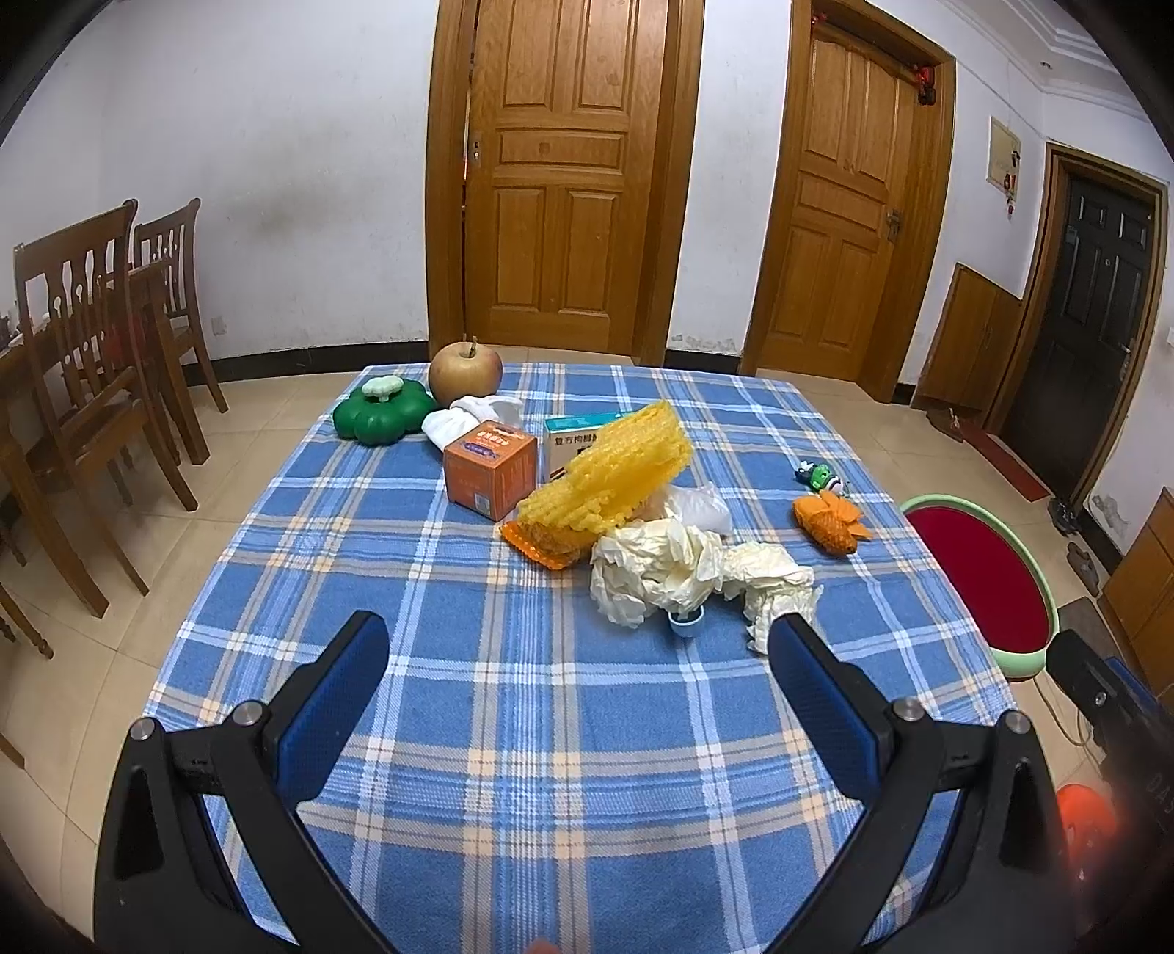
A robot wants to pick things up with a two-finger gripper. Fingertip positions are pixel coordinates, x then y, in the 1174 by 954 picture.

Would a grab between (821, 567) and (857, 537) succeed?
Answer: Yes

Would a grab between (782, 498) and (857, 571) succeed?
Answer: Yes

